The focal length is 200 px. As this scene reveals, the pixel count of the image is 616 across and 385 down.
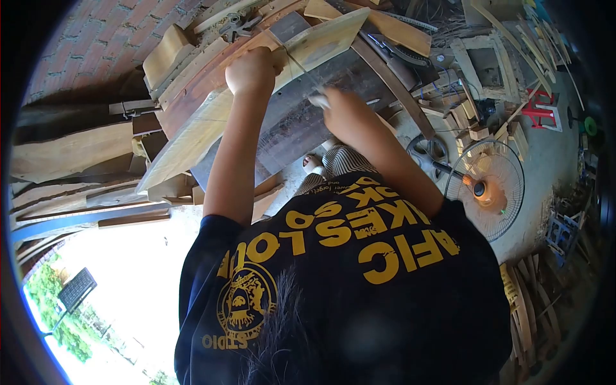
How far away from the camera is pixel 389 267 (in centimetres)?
16.5

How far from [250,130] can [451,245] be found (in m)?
0.30

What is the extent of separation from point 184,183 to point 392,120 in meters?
1.36

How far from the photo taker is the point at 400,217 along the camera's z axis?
199mm

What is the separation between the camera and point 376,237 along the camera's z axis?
7.33 inches

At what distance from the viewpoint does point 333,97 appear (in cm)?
27.4

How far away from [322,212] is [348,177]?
17.6 centimetres

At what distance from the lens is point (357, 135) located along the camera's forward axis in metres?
0.26

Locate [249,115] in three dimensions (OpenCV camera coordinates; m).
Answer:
(-0.087, -0.111, 0.256)

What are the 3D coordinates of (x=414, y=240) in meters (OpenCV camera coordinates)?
(0.107, 0.049, 0.178)

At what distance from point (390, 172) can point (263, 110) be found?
0.692 feet

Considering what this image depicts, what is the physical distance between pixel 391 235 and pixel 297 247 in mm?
95

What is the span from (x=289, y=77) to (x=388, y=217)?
418mm

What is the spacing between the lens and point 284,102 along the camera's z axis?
1.730 feet

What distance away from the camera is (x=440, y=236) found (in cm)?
18.6

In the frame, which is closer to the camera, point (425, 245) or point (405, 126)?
point (425, 245)

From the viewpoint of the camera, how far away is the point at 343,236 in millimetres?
196

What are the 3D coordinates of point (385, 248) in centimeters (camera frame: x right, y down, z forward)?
(7.4, 5.4, 17.7)

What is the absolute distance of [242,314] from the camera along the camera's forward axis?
5.91 inches
